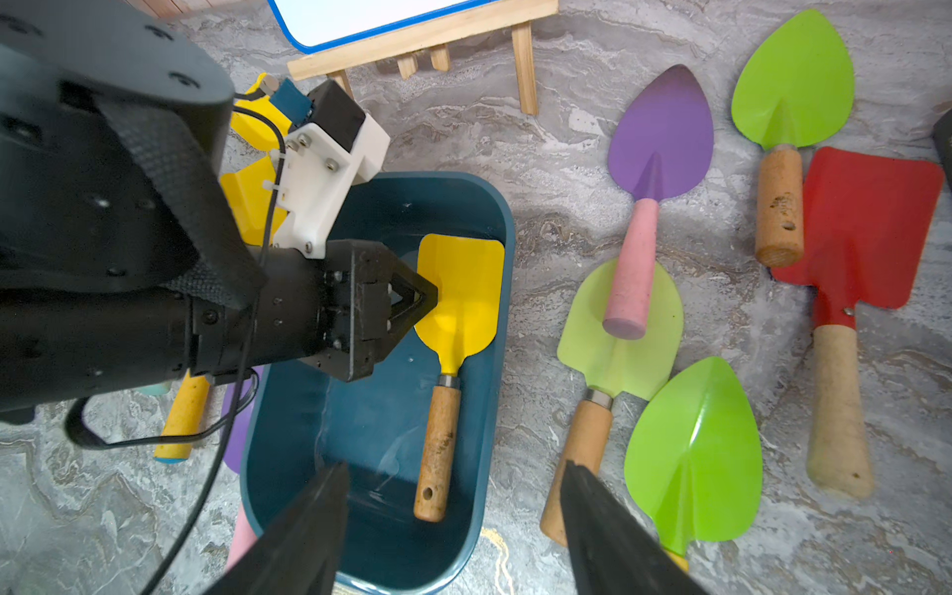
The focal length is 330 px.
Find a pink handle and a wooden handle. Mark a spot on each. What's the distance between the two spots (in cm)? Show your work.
Pink handle: pixel (629, 300), depth ≈ 21.4 cm
Wooden handle: pixel (838, 459), depth ≈ 16.6 cm
Gap in the image plane ≈ 10.7 cm
Depth gap = 21.4 − 16.6 = 4.8 cm
Distance = √(gap in the image plane² + depth gap²) = √(10.7² + 4.8²) = 11.7 cm
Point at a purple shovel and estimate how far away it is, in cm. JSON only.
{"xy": [662, 143], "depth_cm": 26.8}
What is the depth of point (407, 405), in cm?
26.8
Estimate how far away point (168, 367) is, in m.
0.129
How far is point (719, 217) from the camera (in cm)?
24.9
